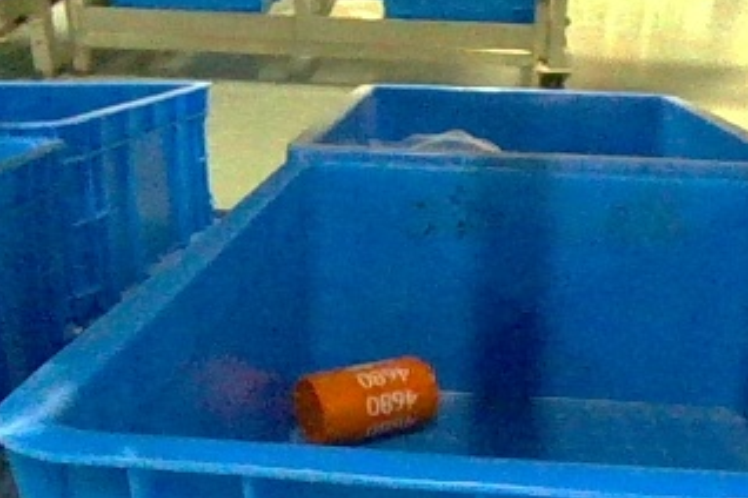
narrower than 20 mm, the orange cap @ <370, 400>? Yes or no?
No

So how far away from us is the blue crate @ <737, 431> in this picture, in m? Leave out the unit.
0.619

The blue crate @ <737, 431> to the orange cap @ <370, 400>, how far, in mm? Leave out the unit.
244

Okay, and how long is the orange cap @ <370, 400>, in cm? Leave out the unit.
8.8

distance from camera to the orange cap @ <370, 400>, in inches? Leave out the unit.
22.4

